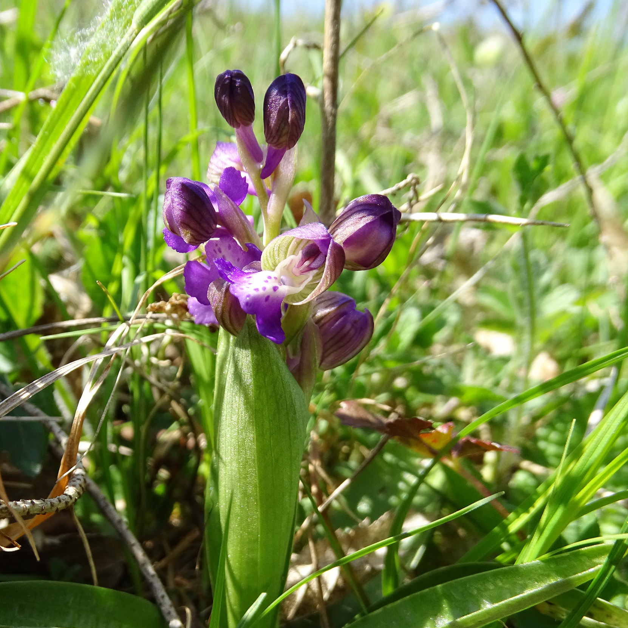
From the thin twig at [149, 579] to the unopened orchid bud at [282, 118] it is eight centimetres.
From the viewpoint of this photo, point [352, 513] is eighteen centimetres away.
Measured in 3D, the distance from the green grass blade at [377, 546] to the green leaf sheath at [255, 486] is two centimetres.
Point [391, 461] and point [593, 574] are seven centimetres apart.
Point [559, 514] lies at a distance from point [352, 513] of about six centimetres.
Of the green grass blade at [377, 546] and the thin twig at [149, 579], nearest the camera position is the green grass blade.
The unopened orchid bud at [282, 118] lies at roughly fourteen centimetres from the camera.
